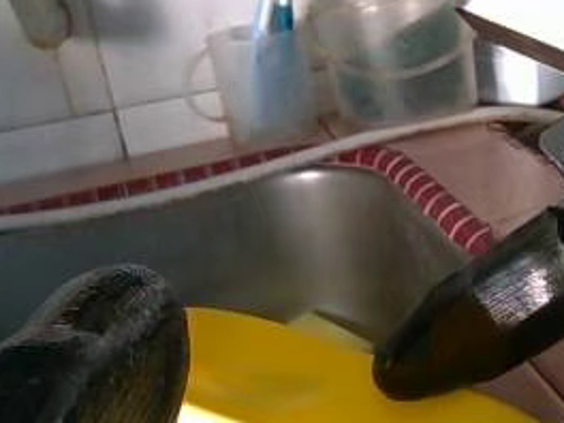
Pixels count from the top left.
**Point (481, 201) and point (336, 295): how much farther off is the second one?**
About 0.155 m.

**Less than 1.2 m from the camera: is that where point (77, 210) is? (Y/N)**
Y

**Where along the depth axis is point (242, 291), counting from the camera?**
About 0.618 m from the camera.

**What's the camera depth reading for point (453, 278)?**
That's 0.217 m.

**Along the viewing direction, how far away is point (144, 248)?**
About 0.597 m.

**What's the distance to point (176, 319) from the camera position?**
The depth is 0.100 m.

